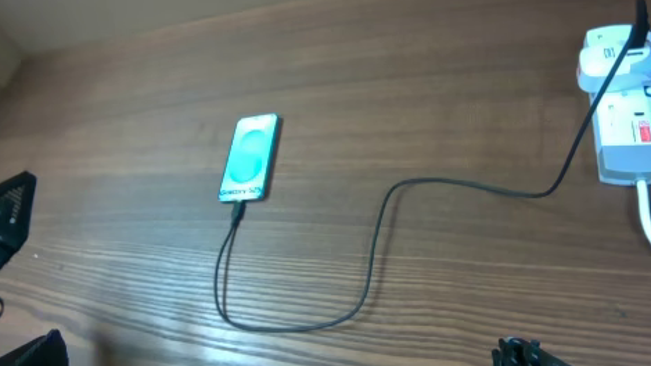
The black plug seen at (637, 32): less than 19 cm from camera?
Nope
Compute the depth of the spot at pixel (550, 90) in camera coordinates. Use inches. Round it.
22 in
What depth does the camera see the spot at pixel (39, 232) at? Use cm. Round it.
68 cm
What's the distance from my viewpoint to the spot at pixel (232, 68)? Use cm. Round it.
77 cm
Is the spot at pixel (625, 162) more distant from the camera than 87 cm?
Nope
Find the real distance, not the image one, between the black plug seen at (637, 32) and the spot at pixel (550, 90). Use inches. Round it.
4 in
